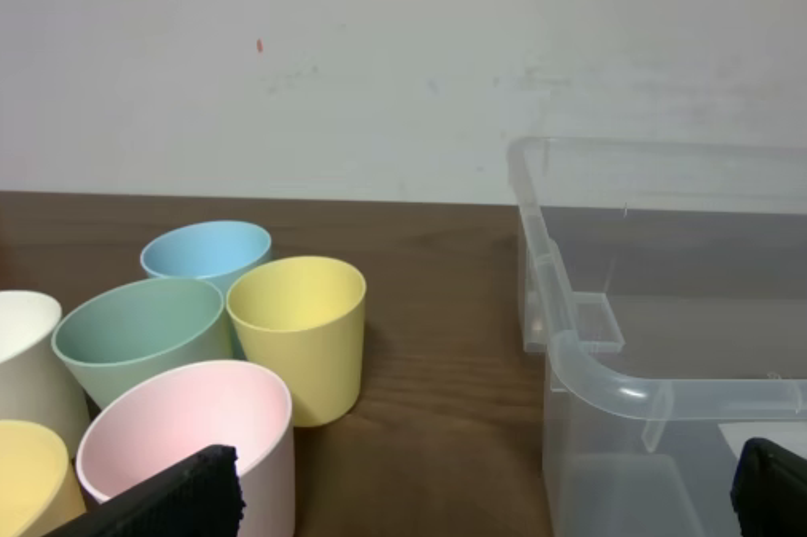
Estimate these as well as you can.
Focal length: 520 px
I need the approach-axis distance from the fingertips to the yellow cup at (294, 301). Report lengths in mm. 222
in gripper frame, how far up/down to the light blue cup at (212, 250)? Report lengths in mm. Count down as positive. +64
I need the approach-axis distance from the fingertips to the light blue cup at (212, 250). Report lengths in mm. 262
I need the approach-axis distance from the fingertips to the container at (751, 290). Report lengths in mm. 335
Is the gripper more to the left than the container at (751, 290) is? Yep
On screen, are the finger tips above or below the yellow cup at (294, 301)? Below
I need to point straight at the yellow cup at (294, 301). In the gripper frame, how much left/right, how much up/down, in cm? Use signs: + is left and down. [+11.7, +8.2]
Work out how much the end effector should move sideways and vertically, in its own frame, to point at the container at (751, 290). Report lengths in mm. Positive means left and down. [-241, +130]
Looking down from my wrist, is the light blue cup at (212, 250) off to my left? Yep
